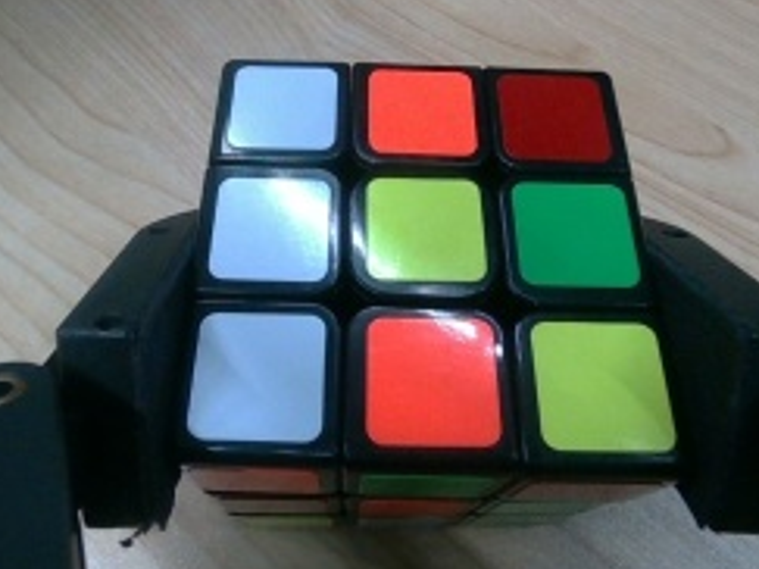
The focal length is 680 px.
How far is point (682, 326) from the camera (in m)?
0.072
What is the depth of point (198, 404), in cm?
6.4
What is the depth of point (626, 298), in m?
0.068
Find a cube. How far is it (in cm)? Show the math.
Position in the image: (429, 267)
Opposite edges: (198, 291), (648, 303)
Size in pixels = √((648 - 198)² + (303 - 291)²) = 450 px
Real size ≈ 4.6 cm
Distance from the camera = focal length × real size / size in pixels = 680 × 4.6 / 450 = 7.0 cm
